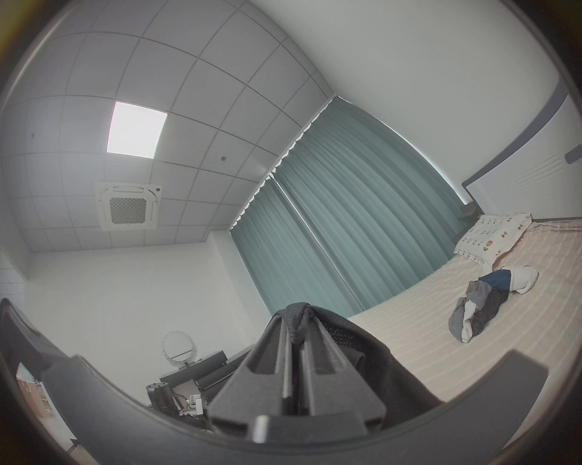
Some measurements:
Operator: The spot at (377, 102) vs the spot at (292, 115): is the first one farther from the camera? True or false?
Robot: false
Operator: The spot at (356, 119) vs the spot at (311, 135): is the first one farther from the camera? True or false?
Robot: false
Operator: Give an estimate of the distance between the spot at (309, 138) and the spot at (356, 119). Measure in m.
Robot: Somewhere around 0.75 m.
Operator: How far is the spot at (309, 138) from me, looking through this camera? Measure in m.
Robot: 2.20 m.
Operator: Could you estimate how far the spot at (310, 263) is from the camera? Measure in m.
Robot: Around 2.28 m.
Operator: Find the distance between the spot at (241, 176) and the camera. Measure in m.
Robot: 2.43 m from the camera.
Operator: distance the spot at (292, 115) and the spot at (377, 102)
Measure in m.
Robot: My estimate is 1.18 m.
